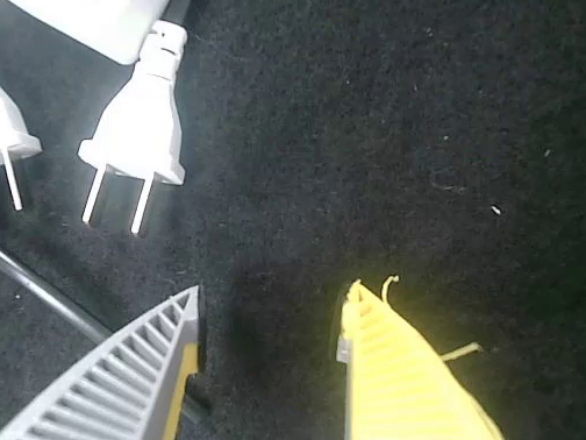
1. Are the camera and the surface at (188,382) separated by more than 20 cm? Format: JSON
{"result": false}
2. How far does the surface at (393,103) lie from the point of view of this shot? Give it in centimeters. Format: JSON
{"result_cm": 12.9}
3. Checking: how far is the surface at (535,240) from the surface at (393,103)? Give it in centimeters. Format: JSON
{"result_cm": 4.5}
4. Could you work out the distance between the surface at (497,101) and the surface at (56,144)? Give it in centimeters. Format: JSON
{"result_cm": 11.0}
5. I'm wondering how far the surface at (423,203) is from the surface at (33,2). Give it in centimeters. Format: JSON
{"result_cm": 10.2}
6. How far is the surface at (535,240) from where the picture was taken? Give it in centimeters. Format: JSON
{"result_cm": 12.5}
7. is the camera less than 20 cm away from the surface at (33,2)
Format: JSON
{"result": true}
